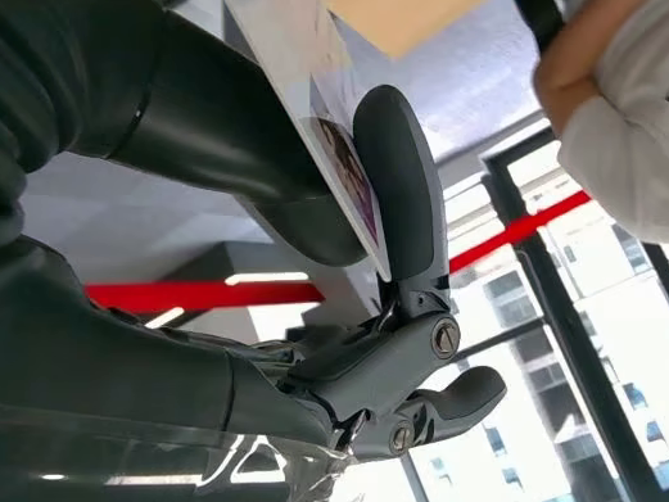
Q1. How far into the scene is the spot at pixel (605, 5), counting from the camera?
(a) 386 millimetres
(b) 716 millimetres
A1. (b)

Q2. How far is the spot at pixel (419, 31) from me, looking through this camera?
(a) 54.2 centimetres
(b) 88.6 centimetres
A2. (a)

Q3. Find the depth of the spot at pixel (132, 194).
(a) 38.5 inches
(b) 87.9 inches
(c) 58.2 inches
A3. (b)

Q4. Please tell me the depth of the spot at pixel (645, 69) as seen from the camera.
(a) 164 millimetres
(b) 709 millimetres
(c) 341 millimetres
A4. (b)

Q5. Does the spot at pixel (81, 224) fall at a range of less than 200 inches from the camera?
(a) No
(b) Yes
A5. (b)

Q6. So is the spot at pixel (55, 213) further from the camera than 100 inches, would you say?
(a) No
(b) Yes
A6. (a)

